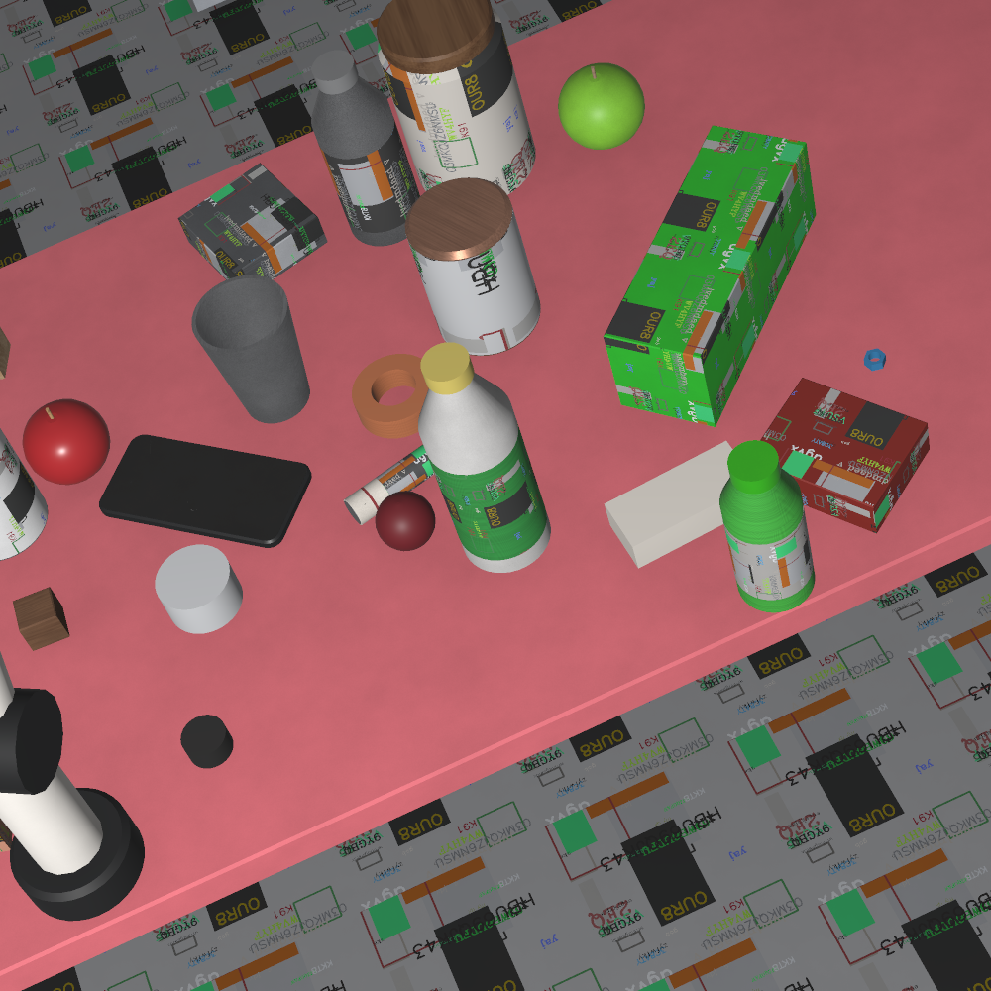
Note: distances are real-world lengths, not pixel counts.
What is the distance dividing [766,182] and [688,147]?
0.151 metres

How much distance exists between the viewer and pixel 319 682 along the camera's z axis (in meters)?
1.467

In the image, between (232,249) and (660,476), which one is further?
(232,249)

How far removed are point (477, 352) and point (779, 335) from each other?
8.26 inches

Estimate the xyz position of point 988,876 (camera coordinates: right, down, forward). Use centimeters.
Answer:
(44.7, 34.5, 206.6)

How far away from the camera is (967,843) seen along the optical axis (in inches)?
82.22

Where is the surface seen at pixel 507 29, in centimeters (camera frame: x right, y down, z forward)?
(1.5, -58.2, 284.8)

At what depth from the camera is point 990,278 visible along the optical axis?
1.546 meters

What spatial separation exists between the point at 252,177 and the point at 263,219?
0.046 meters

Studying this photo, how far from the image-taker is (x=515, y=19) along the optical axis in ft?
9.367

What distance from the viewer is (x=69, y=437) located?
1.565 meters

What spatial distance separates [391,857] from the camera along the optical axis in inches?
86.71

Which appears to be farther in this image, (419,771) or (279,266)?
(279,266)

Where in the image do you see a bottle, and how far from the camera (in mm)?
[766,529], 1355 mm

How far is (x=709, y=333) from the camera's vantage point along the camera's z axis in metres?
1.471

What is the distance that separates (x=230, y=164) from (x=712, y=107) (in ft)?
4.017

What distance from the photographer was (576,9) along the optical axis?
2843 mm

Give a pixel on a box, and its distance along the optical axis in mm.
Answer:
(253,227), 1677 mm
